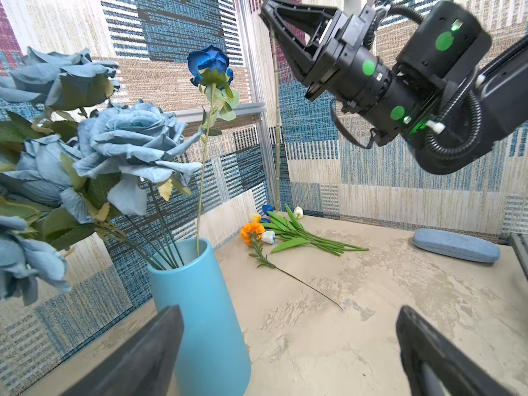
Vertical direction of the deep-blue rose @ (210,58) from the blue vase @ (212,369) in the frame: up
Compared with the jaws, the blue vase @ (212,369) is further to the left in the image.
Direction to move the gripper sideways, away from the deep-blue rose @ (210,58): right.
